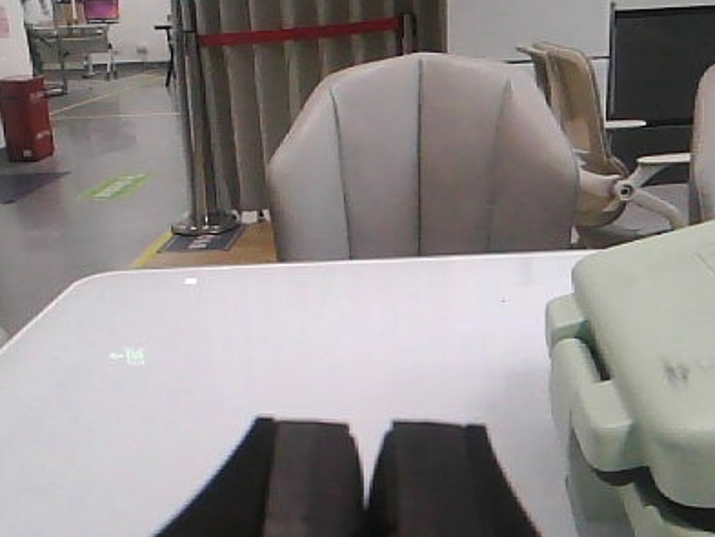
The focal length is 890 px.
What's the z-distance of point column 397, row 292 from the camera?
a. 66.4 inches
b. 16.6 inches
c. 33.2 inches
c. 33.2 inches
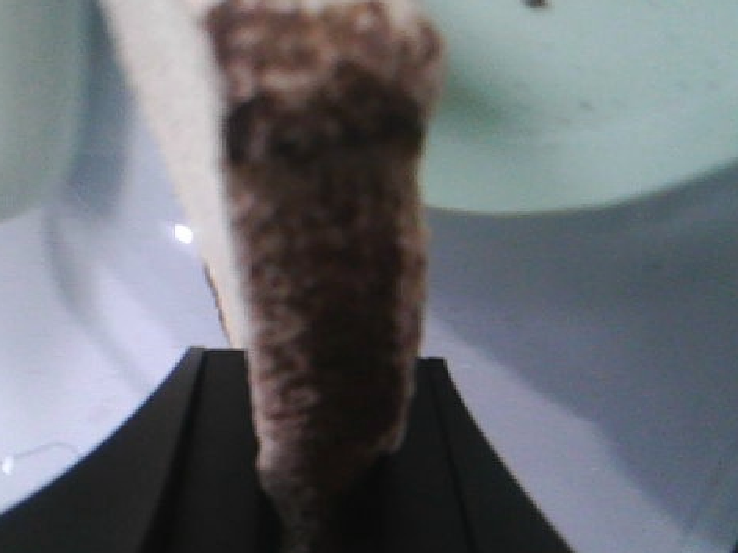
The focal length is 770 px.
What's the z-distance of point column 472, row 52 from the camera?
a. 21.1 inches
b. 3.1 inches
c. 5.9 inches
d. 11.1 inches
c. 5.9 inches
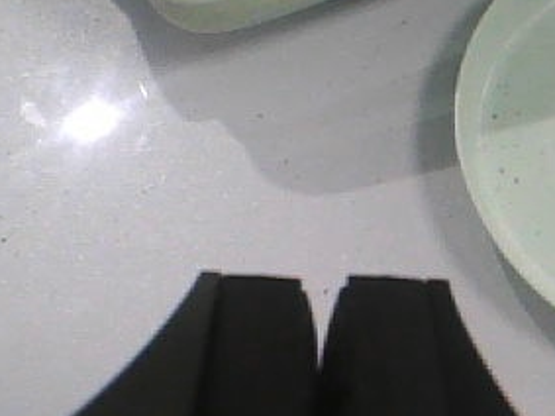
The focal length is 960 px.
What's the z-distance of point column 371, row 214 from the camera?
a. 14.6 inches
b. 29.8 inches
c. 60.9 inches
a. 14.6 inches
